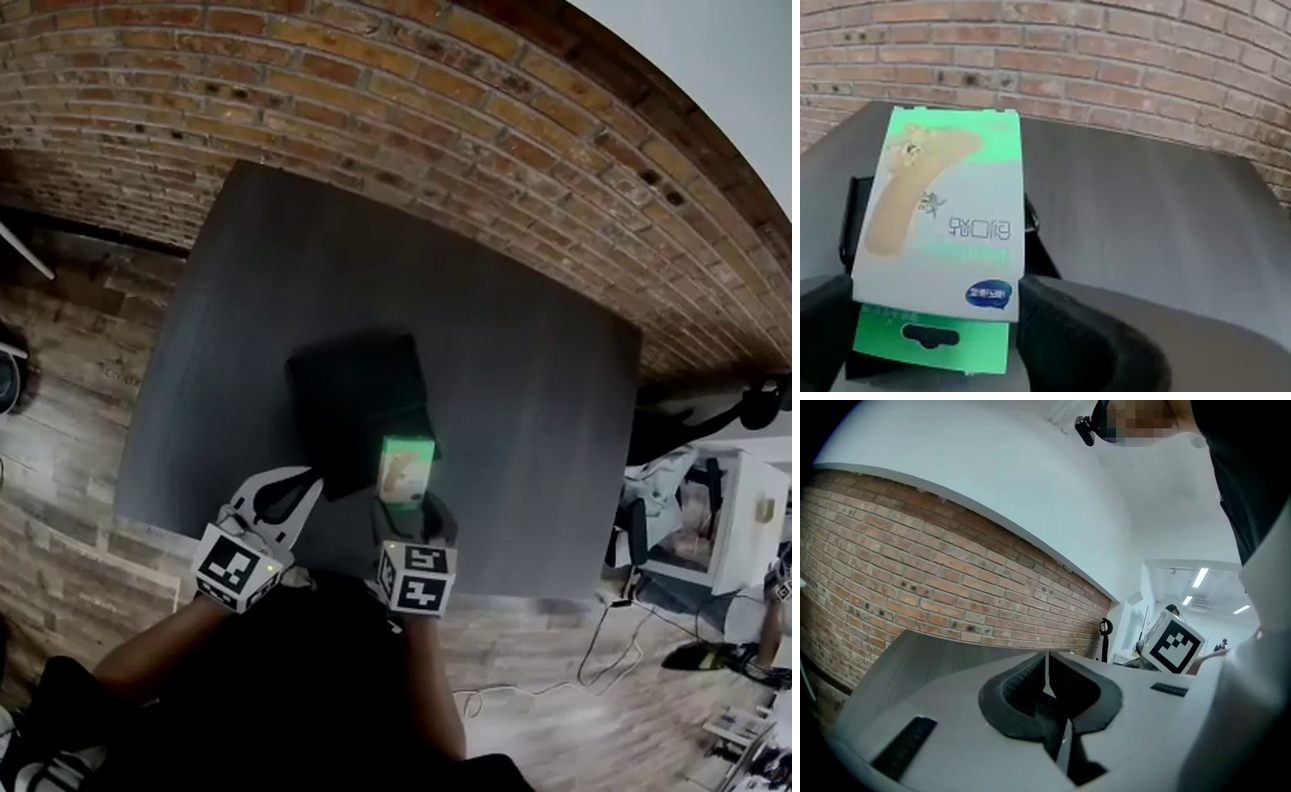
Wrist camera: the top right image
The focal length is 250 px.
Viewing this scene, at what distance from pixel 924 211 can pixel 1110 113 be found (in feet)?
2.12

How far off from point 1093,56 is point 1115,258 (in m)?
0.44

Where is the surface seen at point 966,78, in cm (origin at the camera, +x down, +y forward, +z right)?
(-30.9, 58.7, -19.2)

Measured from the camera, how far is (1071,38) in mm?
532

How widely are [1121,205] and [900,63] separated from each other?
64.9 cm

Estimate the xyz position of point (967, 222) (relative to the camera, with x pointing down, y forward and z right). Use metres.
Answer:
(0.011, 0.094, -0.029)

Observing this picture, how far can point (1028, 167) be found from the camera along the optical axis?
0.51 meters

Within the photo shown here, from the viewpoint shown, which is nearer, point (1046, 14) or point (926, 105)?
point (1046, 14)

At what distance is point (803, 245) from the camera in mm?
251

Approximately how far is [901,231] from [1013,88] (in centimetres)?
60.2

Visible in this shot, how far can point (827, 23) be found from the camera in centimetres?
42.5

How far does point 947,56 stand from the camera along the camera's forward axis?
0.54m

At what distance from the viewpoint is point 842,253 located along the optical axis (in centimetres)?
21.2

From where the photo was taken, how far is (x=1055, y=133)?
629mm

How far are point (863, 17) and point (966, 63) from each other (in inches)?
13.08

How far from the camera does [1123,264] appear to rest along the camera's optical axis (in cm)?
38.8

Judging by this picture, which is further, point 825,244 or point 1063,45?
point 1063,45

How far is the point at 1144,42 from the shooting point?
0.54 metres

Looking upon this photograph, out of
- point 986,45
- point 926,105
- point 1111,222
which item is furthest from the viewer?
point 926,105

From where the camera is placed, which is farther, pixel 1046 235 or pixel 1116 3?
pixel 1116 3

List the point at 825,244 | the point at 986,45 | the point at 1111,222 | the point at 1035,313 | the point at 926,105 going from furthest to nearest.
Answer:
the point at 926,105 > the point at 986,45 > the point at 1111,222 > the point at 825,244 > the point at 1035,313

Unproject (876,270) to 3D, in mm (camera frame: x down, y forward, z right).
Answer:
(30, 76, -58)

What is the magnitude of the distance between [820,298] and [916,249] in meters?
0.04
